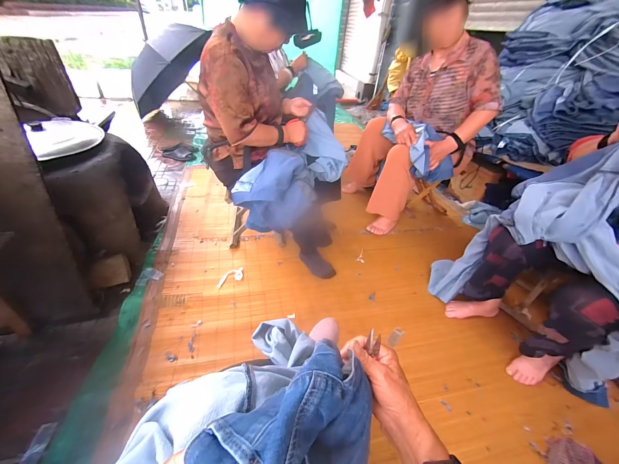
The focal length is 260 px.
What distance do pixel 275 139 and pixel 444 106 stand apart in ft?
2.64

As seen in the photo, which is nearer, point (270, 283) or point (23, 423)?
point (23, 423)

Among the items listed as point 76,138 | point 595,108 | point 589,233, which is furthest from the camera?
point 595,108

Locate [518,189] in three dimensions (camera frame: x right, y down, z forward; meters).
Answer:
(0.666, -0.137, 0.832)

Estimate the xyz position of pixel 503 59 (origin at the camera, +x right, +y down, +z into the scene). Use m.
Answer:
(1.062, -0.944, 1.427)

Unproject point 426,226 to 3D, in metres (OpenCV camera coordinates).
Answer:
(0.696, -0.031, 1.545)

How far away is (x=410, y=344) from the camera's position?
0.98m

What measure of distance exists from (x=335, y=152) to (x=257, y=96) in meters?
0.38

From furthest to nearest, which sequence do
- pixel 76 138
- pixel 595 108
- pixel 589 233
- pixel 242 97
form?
pixel 595 108 > pixel 76 138 > pixel 242 97 > pixel 589 233

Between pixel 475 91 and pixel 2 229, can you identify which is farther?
pixel 475 91

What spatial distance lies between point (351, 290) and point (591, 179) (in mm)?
801

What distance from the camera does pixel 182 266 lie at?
1.14 m

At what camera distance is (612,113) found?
41.25 inches

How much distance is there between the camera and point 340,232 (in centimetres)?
133.3

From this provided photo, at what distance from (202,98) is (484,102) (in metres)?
1.11

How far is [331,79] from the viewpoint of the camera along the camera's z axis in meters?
1.58

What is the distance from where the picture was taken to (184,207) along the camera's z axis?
145.2cm

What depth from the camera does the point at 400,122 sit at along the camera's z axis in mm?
1243

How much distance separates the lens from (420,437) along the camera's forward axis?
296 mm

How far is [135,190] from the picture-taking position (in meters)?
1.11

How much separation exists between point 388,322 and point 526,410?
1.495ft

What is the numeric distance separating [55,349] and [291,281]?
82.8 centimetres

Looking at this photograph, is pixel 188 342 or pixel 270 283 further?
pixel 270 283
